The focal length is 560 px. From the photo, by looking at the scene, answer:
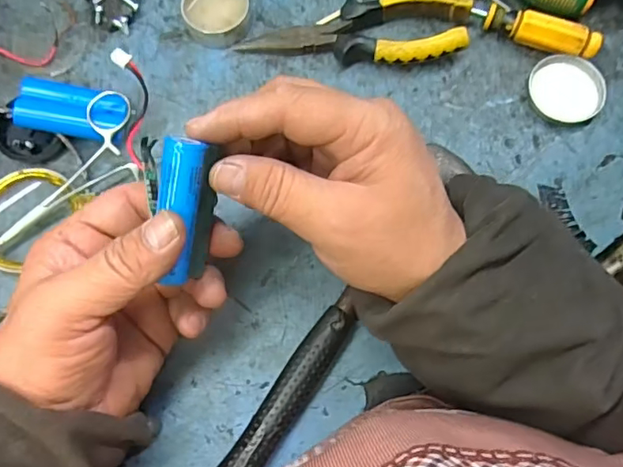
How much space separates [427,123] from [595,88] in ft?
0.39

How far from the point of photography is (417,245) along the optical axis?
24.7 cm

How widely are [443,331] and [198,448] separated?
0.541 ft

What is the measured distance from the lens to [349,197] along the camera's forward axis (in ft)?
0.80

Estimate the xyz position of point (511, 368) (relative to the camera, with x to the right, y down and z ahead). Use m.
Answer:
(0.094, 0.063, 0.262)

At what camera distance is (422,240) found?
24.9 centimetres

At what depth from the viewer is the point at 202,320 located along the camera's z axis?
11.17 inches

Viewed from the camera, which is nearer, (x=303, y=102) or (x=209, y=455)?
(x=303, y=102)

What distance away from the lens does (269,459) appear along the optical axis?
312 millimetres

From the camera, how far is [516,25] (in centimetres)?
39.1

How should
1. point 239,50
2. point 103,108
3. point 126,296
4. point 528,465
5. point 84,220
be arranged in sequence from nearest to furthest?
point 528,465
point 126,296
point 84,220
point 103,108
point 239,50

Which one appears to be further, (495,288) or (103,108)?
(103,108)

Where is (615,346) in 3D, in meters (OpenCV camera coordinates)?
(0.145, 0.054, 0.268)

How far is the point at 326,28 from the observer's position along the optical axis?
393mm

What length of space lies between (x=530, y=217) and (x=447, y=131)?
5.30 inches

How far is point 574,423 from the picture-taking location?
27.0cm

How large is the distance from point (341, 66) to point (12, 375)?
28.3 cm

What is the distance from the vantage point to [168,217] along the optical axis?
0.23 m

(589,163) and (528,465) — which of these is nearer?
(528,465)

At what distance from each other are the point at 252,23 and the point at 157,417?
27.7cm

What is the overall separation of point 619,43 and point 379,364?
0.956 feet

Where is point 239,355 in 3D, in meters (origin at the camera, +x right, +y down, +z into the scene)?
(-0.045, 0.075, 0.340)

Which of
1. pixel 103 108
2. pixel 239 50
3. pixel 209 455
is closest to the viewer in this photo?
pixel 209 455
